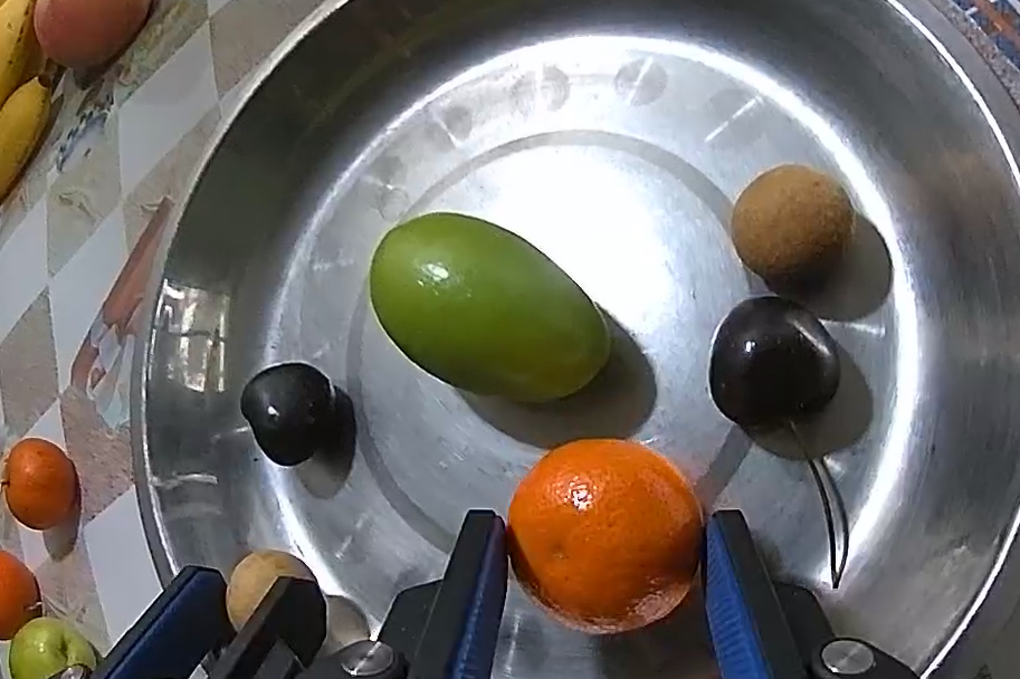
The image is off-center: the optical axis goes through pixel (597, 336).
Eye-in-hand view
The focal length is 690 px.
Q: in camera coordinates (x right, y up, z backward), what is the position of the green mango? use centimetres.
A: (-2.7, 1.2, -13.9)
